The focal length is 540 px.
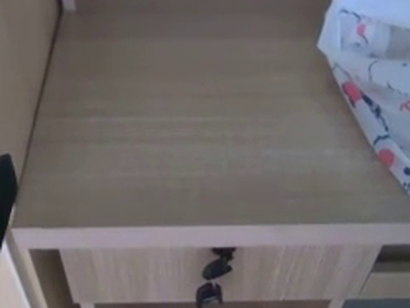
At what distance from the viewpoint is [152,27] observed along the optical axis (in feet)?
2.067

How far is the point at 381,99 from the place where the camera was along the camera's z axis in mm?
488

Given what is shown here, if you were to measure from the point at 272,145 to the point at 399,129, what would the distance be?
0.109 meters

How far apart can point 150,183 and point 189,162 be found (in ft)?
0.141

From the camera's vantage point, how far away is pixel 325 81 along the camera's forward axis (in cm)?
57.4

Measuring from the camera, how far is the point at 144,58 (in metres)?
0.588

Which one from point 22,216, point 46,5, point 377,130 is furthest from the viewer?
point 46,5

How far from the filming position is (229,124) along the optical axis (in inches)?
20.64

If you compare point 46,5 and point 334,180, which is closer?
point 334,180

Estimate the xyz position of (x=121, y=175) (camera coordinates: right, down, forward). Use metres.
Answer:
(-0.074, 0.020, 0.473)

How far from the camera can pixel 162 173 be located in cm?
47.7

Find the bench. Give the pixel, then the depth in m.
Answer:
(189, 118), 0.528 m

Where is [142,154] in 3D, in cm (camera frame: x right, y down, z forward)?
(-5.8, 0.1, 49.2)

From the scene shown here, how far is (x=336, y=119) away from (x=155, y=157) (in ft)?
0.593

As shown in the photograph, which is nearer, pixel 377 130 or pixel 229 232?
pixel 229 232

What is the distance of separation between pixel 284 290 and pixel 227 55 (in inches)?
10.10

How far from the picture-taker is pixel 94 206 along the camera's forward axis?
0.448 m

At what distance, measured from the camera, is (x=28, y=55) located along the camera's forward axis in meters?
0.496
